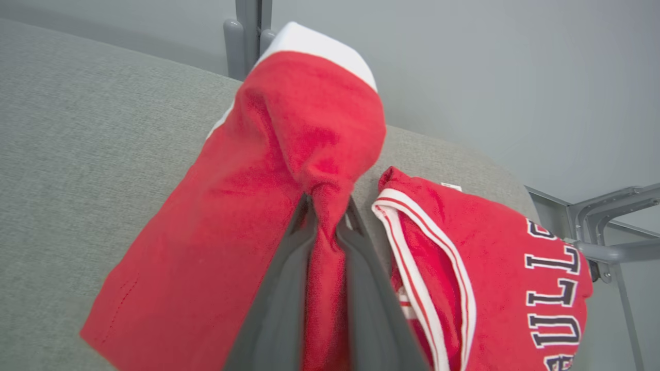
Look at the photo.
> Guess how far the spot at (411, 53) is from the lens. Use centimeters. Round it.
46 cm
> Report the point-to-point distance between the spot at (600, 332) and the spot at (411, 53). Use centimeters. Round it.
90 cm
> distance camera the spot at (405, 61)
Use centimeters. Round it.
47 cm
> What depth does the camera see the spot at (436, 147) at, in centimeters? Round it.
31 cm
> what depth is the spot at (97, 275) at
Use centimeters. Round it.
16 cm
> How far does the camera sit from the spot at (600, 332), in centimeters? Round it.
64 cm
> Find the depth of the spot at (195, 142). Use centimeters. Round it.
22 cm
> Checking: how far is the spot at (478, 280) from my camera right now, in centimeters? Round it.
21 cm
